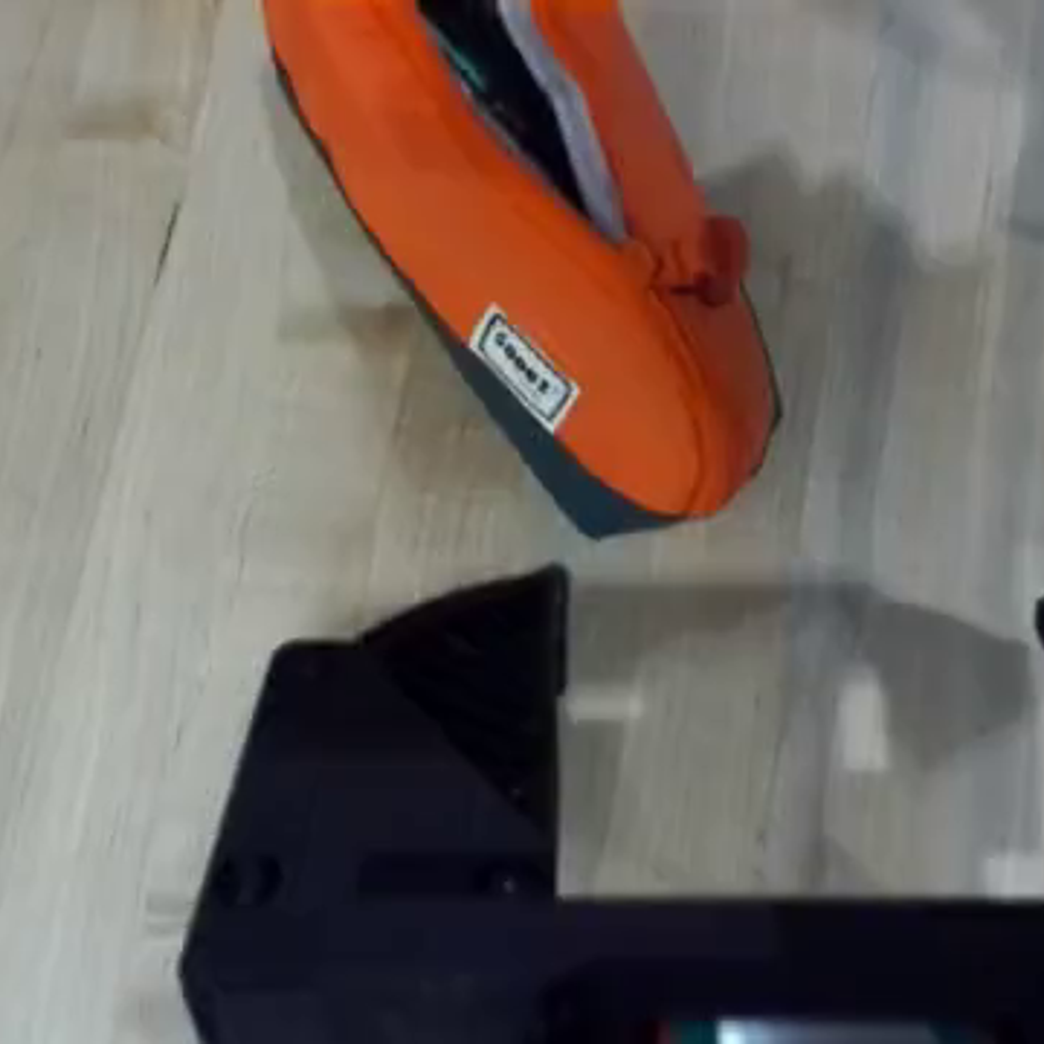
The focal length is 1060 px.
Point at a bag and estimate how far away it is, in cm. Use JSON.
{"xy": [552, 262], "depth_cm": 27.4}
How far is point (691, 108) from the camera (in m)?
0.367
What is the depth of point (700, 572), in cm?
34.0
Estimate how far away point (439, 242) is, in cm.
29.5
